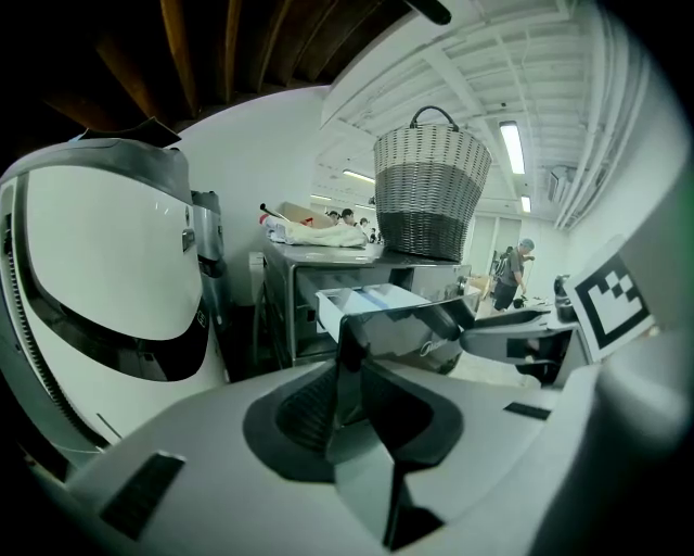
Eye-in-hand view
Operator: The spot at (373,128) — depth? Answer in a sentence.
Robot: The distance between the lens and the spot at (373,128) is 2.03 metres.
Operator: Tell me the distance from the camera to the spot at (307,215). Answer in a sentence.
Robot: The image puts the spot at (307,215) at a depth of 1.52 metres.
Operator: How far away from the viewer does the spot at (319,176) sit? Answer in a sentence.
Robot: The spot at (319,176) lies at roughly 4.12 metres from the camera.
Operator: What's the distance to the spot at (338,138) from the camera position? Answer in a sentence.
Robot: From where the picture was taken, the spot at (338,138) is about 2.38 metres away.
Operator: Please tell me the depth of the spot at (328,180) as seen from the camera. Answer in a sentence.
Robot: In this image, the depth of the spot at (328,180) is roughly 4.35 metres.
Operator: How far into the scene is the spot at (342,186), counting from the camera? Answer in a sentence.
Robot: In this image, the depth of the spot at (342,186) is roughly 4.60 metres.
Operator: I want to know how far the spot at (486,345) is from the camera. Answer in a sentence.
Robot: The image puts the spot at (486,345) at a depth of 0.13 metres.
